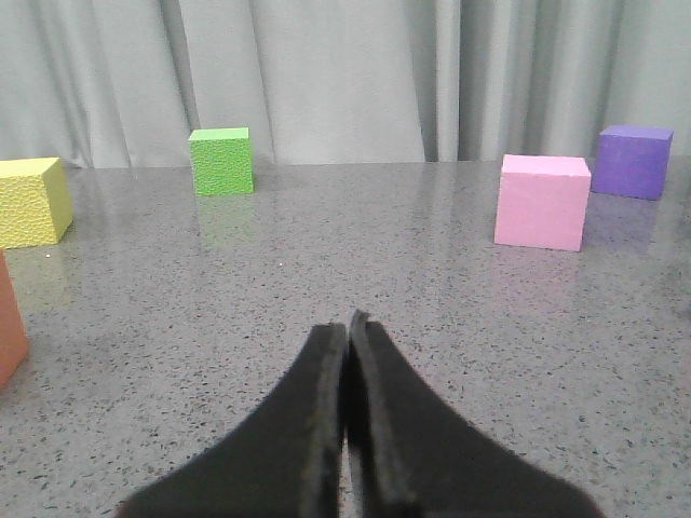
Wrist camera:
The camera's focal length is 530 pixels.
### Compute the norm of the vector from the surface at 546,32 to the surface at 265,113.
The estimated distance from the surface at 265,113 to the surface at 546,32 is 37.0 centimetres.

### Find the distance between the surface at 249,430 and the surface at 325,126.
distance from the surface at 249,430 to the surface at 325,126 is roughly 63.4 centimetres

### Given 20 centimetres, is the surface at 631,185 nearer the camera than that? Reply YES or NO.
NO

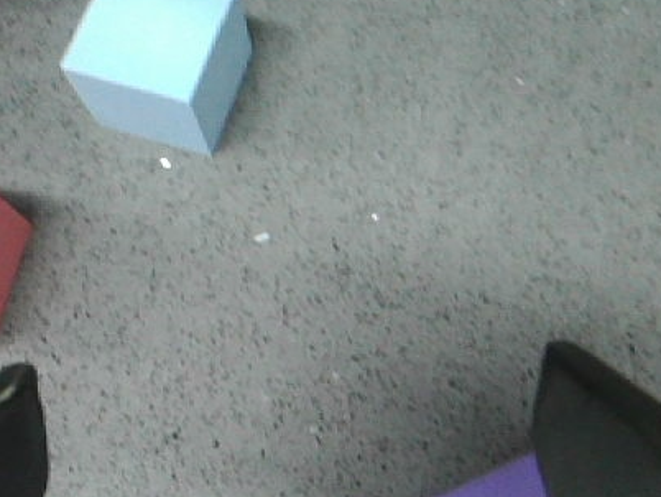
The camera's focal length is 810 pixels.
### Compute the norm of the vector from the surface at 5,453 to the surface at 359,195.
The estimated distance from the surface at 359,195 to the surface at 5,453 is 28.6 centimetres.

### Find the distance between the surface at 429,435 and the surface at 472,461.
distance from the surface at 429,435 to the surface at 472,461 is roughly 1.9 centimetres

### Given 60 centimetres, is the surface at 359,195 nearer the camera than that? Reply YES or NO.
YES

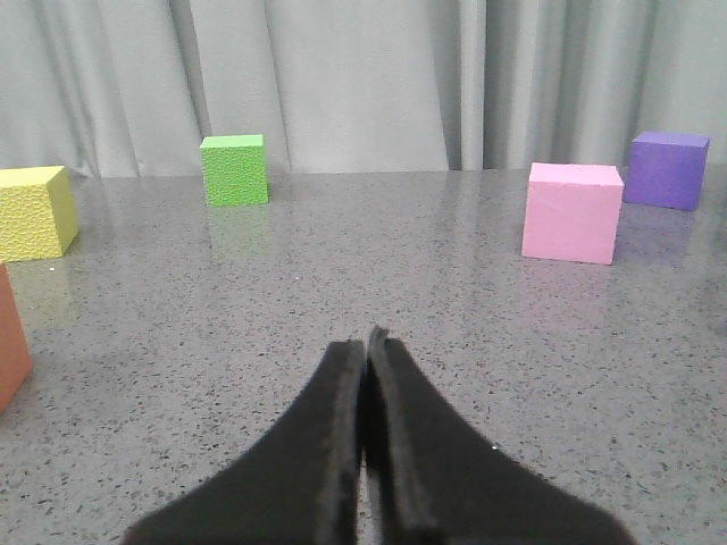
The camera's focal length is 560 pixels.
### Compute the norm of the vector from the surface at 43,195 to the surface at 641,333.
The estimated distance from the surface at 641,333 to the surface at 43,195 is 42.3 centimetres.

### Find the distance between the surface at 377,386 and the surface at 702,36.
distance from the surface at 377,386 to the surface at 702,36 is roughly 73.0 centimetres

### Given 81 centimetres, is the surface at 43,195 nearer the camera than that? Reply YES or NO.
YES

